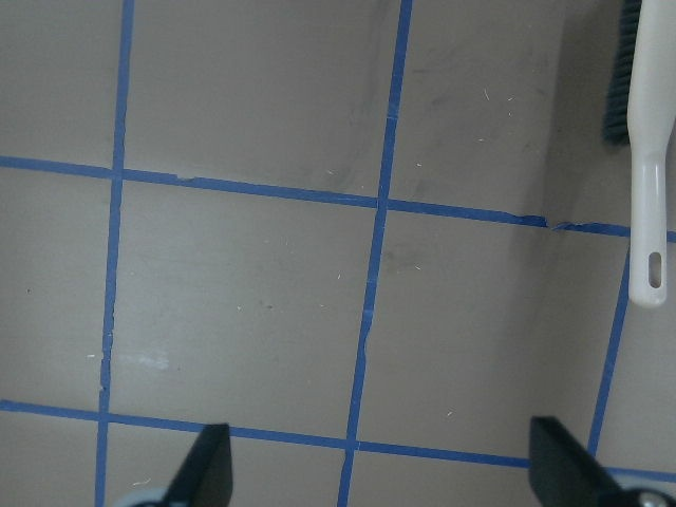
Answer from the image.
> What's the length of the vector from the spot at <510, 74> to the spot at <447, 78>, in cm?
6 centimeters
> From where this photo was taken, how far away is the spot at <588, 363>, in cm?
47 centimeters
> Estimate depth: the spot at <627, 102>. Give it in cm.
39 centimeters
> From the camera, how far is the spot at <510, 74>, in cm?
43 centimeters
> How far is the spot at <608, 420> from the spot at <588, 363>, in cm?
6 centimeters
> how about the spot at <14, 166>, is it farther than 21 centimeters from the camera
Yes
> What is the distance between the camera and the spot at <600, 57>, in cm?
43 centimeters
